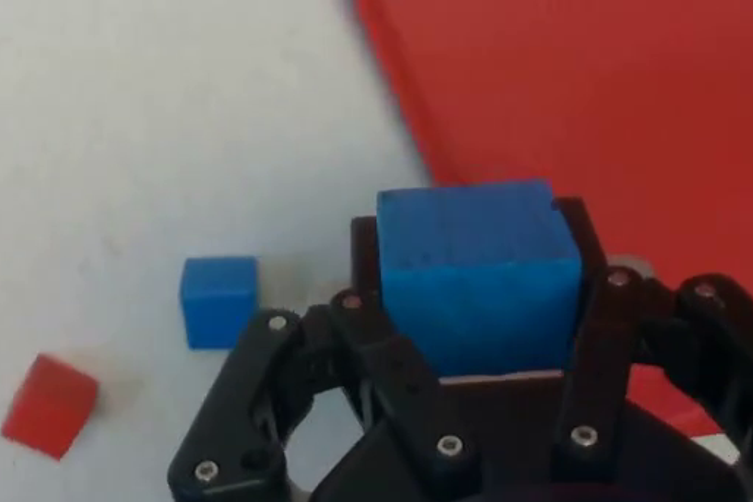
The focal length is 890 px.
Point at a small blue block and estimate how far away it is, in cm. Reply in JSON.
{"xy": [219, 286], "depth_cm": 35.9}
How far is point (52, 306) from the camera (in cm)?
38.8
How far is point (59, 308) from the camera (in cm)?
38.9
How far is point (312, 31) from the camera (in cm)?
33.0
